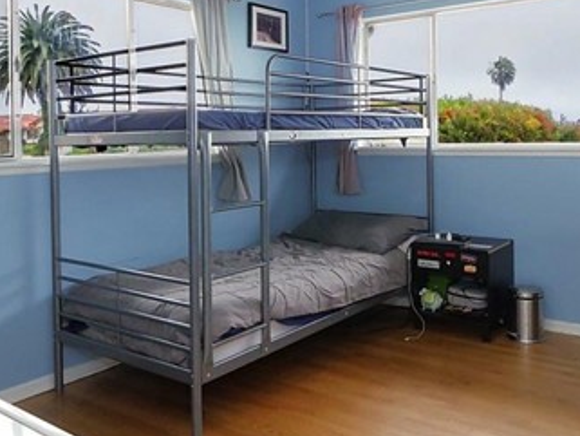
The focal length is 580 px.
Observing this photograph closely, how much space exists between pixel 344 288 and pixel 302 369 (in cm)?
50

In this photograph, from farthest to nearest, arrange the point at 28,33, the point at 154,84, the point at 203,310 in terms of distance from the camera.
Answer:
the point at 154,84 > the point at 28,33 > the point at 203,310

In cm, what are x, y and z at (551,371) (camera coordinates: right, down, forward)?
(142, 83, 304)

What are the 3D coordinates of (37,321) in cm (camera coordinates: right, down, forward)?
(-126, 50, 330)

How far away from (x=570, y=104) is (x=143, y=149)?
2704 millimetres

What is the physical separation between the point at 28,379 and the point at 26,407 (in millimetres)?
165

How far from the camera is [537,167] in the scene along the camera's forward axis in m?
3.54

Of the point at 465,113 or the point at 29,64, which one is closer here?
the point at 29,64

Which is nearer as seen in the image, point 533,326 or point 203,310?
point 203,310

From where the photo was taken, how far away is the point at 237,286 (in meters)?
3.10

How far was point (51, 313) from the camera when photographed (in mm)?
3345

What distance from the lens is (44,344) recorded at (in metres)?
3.34

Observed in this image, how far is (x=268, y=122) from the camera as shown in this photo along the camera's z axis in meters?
2.88

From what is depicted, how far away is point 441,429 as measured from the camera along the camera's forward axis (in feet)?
8.45

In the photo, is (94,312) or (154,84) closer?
(94,312)

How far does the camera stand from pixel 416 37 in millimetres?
4149

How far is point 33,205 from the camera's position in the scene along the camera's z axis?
3.22 m

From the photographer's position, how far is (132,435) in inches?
110

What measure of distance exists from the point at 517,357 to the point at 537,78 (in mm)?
1788

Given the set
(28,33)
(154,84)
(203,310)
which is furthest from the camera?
(154,84)

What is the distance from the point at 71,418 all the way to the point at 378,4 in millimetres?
3247

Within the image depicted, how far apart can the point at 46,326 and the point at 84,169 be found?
2.73ft

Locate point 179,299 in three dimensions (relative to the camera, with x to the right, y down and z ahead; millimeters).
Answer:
(-510, 380, 3008)
